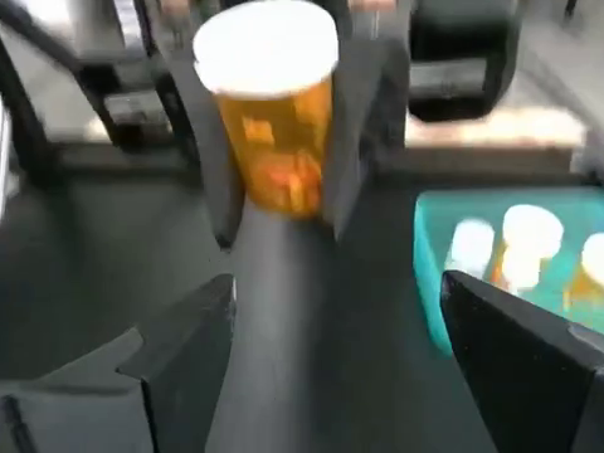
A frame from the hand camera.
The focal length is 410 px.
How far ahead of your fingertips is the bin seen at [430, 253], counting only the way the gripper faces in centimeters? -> 19.9
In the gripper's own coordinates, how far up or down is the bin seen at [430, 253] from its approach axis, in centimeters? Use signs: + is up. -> -8.1
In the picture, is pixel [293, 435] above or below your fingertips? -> below
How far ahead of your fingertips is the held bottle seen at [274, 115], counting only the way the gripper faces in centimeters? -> 2.9
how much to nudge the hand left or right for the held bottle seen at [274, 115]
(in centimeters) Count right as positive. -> -2.0
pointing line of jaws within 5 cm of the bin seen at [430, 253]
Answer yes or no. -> no
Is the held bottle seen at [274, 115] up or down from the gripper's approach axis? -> up
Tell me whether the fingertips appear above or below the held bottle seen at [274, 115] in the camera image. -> below
